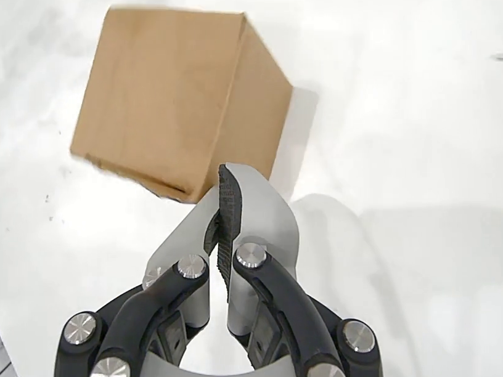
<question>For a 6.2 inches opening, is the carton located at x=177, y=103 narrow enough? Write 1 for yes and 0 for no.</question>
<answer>1</answer>
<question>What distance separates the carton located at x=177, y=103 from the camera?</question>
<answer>13.0 centimeters</answer>
